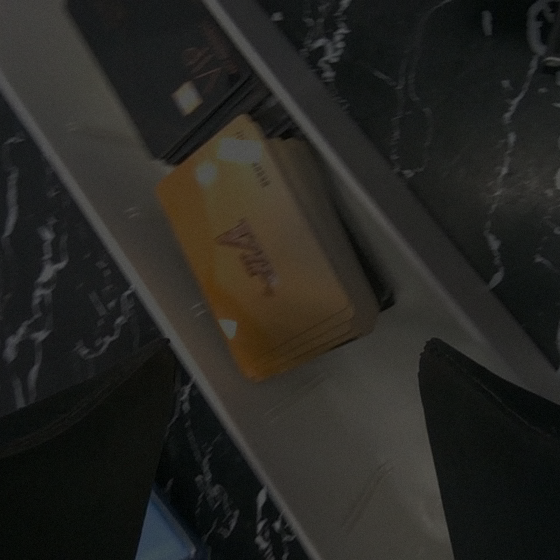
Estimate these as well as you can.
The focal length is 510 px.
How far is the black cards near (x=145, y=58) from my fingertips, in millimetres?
135
